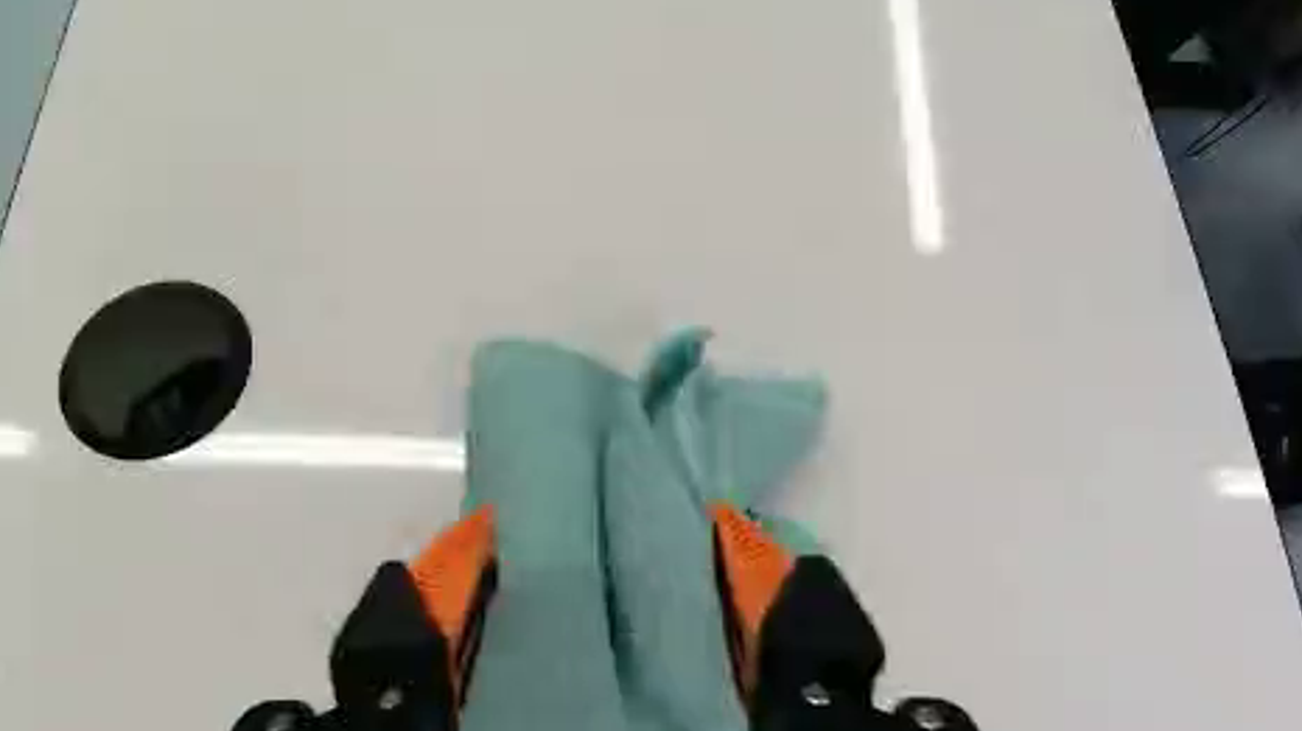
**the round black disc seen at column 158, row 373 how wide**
~9.0 centimetres

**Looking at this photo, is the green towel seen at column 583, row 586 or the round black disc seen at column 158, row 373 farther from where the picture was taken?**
the round black disc

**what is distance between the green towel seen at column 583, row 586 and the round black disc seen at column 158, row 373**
~22.5 centimetres

